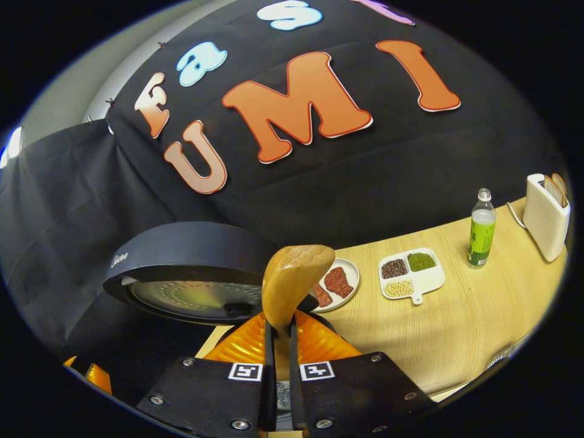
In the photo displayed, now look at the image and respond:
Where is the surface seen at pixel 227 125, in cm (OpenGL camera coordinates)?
(-19.3, 33.1, -51.6)

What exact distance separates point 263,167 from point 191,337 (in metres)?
1.270

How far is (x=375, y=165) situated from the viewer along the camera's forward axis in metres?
0.492

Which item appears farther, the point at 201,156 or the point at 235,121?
the point at 201,156

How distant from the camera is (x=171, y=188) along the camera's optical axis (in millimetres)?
670

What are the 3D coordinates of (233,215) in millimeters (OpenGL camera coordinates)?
(-221, 18, -712)

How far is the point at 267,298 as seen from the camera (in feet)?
0.334

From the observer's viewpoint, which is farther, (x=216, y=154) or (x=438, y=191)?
(x=216, y=154)

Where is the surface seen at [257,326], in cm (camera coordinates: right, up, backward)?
(-2.1, -7.8, -10.5)

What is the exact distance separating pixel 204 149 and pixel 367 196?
55.6cm

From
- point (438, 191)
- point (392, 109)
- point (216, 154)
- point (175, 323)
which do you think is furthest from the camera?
point (175, 323)

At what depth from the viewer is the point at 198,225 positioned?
0.359ft

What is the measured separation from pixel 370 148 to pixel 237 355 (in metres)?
0.551

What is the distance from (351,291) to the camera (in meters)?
0.434

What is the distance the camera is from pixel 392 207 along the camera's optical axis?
0.541 m

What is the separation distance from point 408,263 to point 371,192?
0.825ft

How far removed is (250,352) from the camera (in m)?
0.077

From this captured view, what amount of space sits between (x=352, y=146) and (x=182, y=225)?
1.630ft

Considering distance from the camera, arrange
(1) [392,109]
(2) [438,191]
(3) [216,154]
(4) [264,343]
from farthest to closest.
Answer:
(3) [216,154] → (2) [438,191] → (1) [392,109] → (4) [264,343]

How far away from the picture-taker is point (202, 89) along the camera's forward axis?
1.477 ft

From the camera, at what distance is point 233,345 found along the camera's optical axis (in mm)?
82

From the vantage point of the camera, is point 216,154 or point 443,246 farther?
point 216,154
